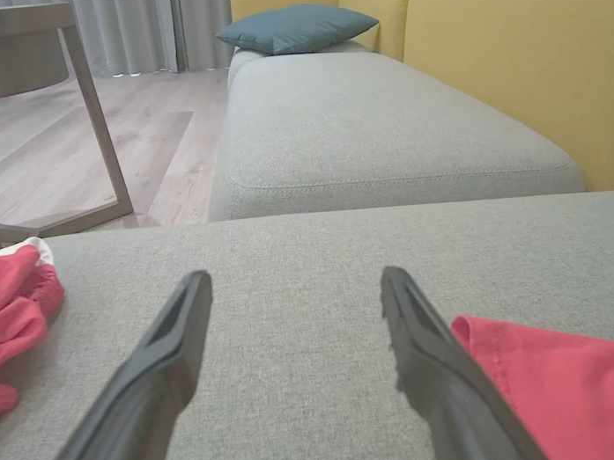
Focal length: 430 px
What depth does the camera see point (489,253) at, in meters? about 0.342 m
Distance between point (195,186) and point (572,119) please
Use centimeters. about 109.2 cm
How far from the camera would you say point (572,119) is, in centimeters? about 71.9 cm
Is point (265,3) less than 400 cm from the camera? yes
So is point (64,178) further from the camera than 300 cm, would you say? no
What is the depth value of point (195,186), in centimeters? about 144.6 cm
